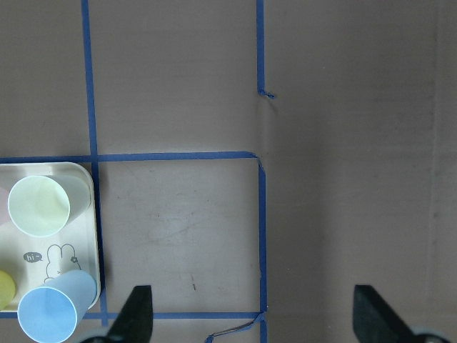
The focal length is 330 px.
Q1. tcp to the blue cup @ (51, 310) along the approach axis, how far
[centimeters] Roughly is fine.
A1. 29 centimeters

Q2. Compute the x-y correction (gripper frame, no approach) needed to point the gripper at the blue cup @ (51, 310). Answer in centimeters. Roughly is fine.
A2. Left: 27 centimeters and down: 17 centimeters

